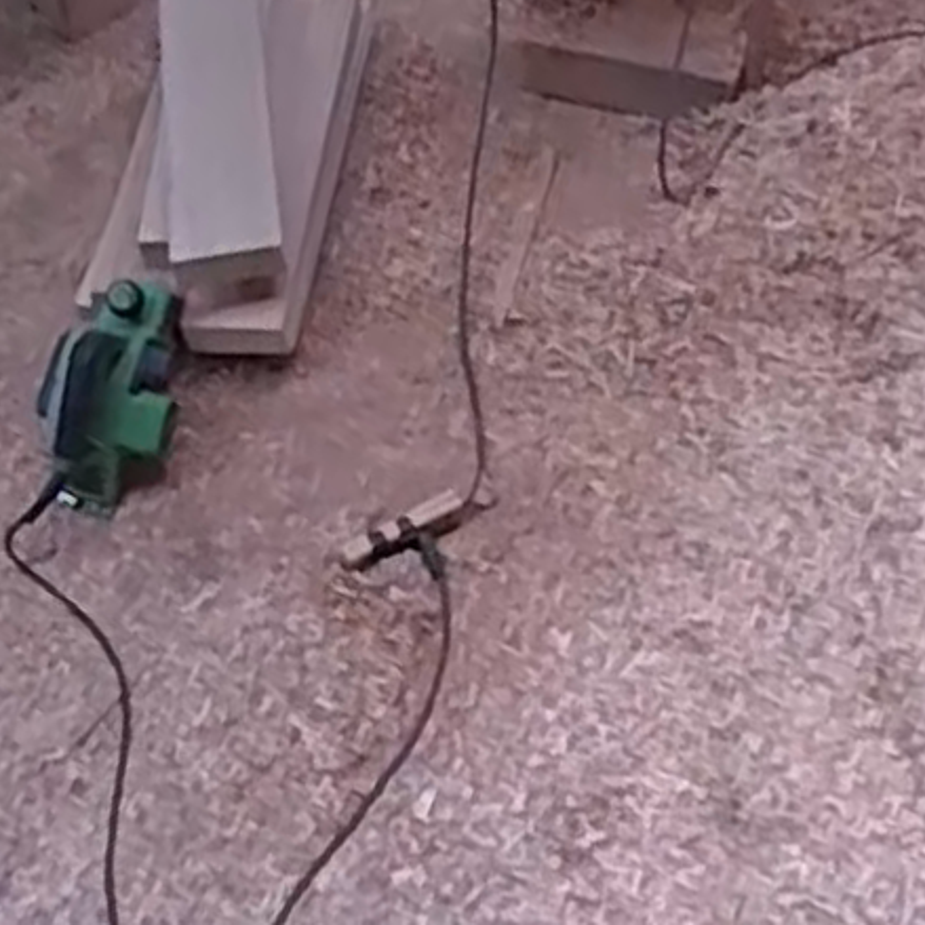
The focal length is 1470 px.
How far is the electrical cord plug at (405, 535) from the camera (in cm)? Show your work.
Edge pixels: (343, 567), (486, 497)
Real span: about 18.0 cm
Span in the image = sqrt((486 - 343)^2 + (567 - 497)^2) = 159 px
Depth = focal length * real span / span in the image = 1470 * 18.0 / 159 = 166.4 cm
